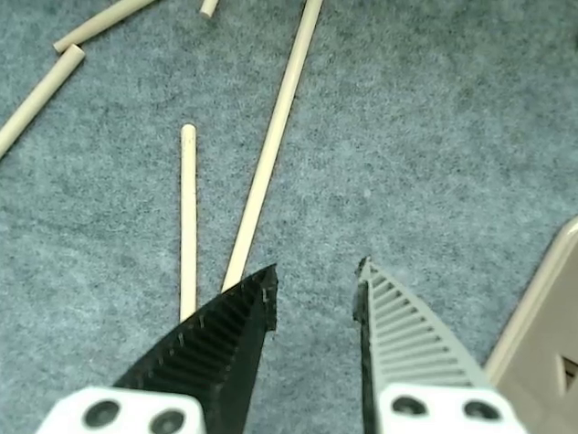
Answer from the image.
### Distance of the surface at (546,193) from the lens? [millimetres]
154 mm or so.

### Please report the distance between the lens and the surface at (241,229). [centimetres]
About 15.1 cm from the camera.

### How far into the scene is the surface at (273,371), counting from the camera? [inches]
I'd say 6.0 in.

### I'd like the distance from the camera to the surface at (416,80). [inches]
6.0 in or so.

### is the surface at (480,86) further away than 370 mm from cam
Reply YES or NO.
NO

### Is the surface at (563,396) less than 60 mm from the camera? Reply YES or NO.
NO

